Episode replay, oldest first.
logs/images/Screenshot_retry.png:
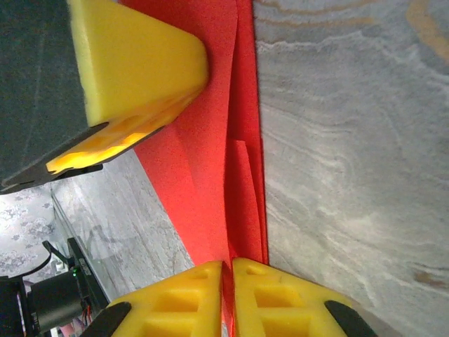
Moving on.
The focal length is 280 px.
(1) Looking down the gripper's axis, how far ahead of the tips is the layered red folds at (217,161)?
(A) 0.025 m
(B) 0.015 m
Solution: B
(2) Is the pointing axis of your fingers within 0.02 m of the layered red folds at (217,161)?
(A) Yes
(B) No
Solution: B
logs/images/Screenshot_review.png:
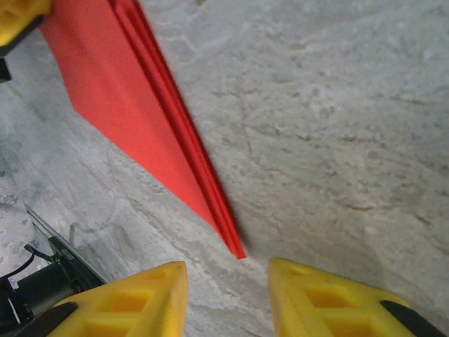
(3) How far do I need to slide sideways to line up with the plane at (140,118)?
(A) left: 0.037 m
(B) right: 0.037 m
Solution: A
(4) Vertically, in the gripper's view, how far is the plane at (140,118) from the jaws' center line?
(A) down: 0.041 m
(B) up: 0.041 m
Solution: B
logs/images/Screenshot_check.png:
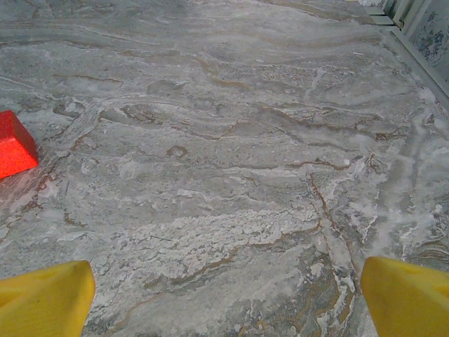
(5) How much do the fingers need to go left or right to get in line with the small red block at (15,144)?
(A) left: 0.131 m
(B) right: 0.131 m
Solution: A
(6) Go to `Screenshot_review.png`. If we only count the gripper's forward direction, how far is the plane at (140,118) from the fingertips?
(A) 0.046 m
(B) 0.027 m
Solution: A
